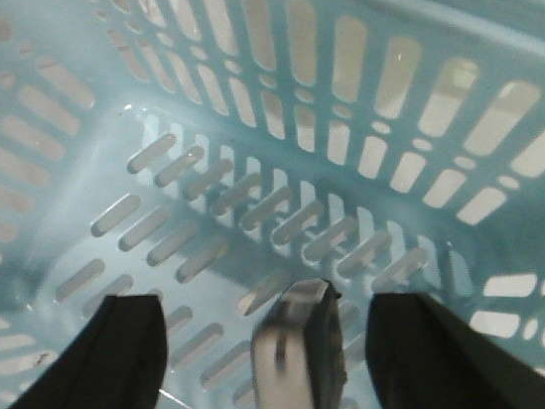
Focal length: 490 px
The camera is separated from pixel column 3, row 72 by 9.4 inches.
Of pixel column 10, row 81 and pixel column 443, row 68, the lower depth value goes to pixel column 443, row 68.
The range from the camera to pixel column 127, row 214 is 12.4 inches.
